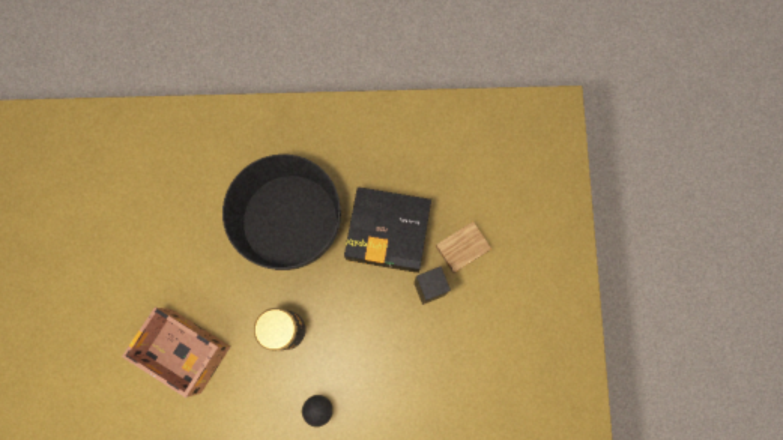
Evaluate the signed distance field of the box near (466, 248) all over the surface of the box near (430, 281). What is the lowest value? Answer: around 0.030 m
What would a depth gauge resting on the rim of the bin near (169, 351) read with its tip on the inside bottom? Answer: around 0.074 m
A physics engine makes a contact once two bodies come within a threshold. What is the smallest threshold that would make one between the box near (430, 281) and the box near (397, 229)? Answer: around 0.015 m
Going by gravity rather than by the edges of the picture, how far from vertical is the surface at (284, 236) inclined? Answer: around 90°
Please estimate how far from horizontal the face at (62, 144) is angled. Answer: around 0°
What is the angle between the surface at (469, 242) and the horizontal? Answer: around 0°
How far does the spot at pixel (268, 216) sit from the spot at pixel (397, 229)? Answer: around 0.263 m
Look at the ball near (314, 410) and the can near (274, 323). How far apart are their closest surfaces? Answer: around 0.094 m
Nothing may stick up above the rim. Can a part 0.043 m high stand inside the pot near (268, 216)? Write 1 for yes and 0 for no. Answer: 1
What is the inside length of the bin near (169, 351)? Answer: around 0.122 m
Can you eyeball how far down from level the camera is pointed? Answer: around 78°
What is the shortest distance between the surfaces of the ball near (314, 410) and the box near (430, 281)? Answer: around 0.245 m
